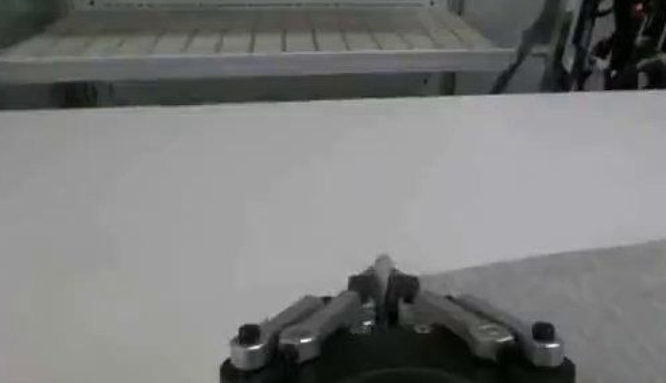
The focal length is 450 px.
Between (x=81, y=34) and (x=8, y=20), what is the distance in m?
0.142

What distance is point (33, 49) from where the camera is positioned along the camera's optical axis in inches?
29.46

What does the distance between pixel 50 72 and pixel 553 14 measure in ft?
3.288

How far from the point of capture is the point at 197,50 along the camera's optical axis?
0.737 metres

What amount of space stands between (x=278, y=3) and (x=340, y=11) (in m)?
0.203

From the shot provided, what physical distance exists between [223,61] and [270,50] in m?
0.079

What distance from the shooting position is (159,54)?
71.9cm

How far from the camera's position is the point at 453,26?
2.760ft

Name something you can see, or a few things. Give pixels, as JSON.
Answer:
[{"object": "grey cloth", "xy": [651, 316]}]

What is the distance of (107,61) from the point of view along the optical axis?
0.700 metres

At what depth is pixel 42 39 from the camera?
78.7 cm

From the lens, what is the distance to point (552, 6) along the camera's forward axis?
38.05 inches

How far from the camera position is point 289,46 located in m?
0.754

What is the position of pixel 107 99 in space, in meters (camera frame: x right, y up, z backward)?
(-0.548, 0.225, -1.099)

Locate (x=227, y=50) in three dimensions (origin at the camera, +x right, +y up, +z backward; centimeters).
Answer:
(-17.4, 23.2, -73.5)
